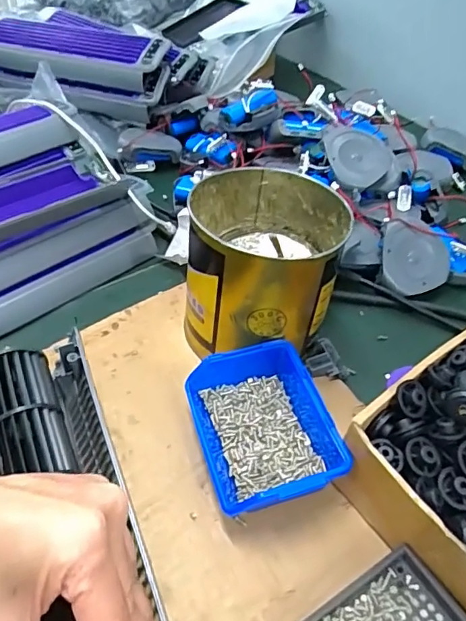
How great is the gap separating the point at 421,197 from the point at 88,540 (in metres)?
0.49

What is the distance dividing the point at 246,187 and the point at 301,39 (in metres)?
0.58

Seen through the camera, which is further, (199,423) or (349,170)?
(349,170)

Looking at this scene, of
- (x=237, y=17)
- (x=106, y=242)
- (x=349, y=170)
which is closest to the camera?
(x=106, y=242)

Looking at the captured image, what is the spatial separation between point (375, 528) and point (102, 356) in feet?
0.78

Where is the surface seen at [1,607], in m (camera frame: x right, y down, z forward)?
(-0.089, 0.114, 0.196)

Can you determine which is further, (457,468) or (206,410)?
(206,410)

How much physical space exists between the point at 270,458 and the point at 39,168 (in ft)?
1.11

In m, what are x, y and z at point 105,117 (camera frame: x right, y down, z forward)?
(-0.166, -0.252, 0.650)

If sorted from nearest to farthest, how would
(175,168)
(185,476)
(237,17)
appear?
(185,476)
(175,168)
(237,17)

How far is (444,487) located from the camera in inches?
11.62

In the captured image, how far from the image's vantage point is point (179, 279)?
0.49 metres

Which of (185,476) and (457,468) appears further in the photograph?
(185,476)

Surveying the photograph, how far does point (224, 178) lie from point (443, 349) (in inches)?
8.23

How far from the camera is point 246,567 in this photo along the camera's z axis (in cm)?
31.1

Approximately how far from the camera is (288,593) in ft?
0.99

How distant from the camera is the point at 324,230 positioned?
414 millimetres

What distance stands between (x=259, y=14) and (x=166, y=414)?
58.2cm

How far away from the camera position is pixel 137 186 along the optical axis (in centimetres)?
50.3

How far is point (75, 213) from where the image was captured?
0.45m

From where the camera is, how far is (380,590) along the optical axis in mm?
293

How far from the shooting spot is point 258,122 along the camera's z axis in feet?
1.94

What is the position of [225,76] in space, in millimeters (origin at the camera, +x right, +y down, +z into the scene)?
(-10, -321, 682)
